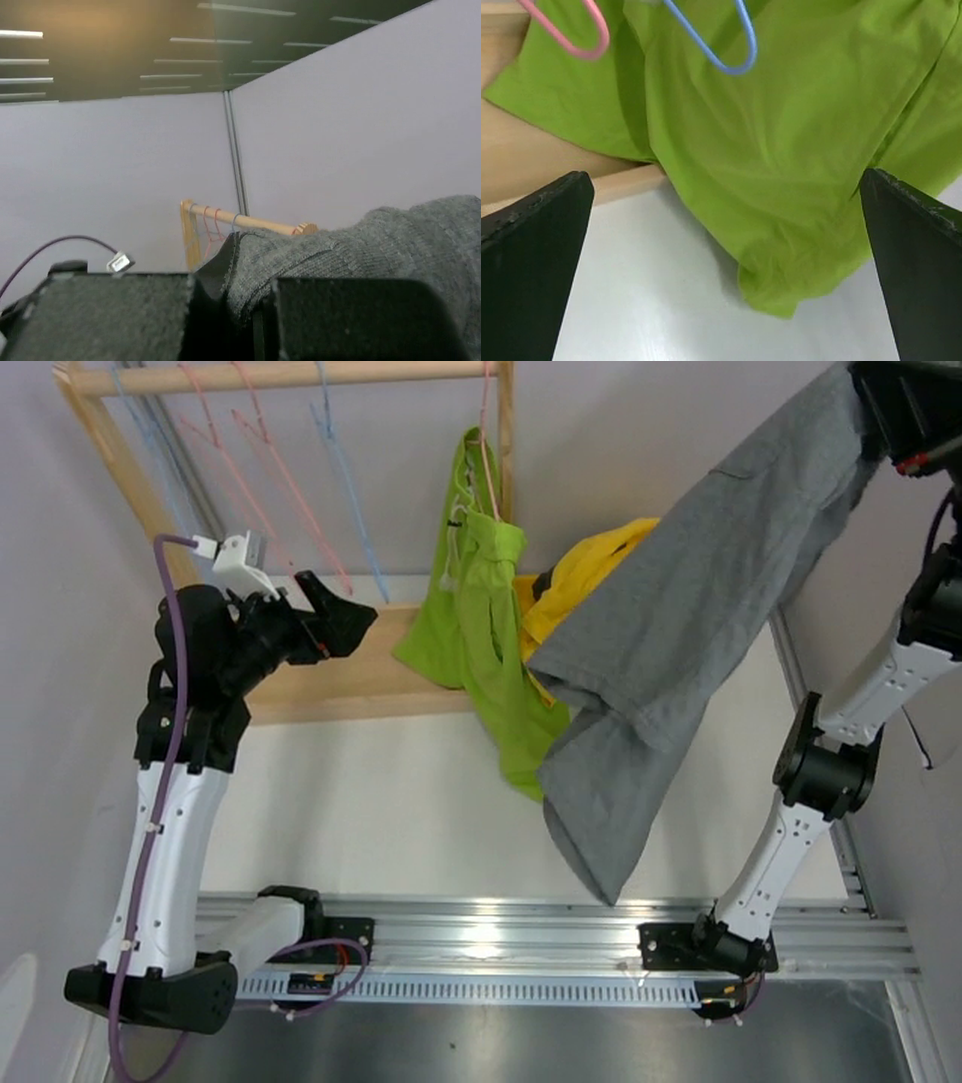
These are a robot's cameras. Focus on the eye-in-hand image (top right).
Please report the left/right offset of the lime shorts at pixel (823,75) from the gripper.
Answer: 6.4 centimeters to the right
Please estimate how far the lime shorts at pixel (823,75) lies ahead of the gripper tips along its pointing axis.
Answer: About 14.4 centimeters
